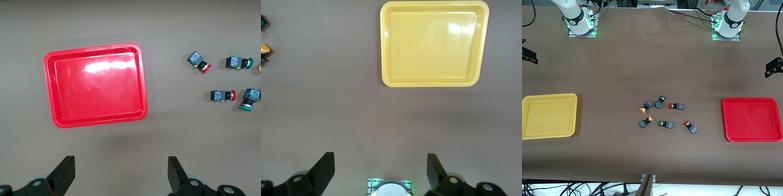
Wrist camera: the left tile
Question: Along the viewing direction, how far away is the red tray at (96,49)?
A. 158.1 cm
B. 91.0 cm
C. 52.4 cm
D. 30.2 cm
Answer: C.

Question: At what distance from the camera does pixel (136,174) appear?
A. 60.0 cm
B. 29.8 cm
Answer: A.

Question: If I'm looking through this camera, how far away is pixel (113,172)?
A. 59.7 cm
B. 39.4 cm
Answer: A.

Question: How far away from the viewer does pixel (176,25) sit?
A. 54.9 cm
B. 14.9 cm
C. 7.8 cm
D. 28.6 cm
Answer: A.

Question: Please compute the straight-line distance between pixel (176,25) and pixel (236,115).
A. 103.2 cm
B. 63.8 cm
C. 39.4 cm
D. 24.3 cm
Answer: C.

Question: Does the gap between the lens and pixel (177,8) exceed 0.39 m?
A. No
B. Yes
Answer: B.

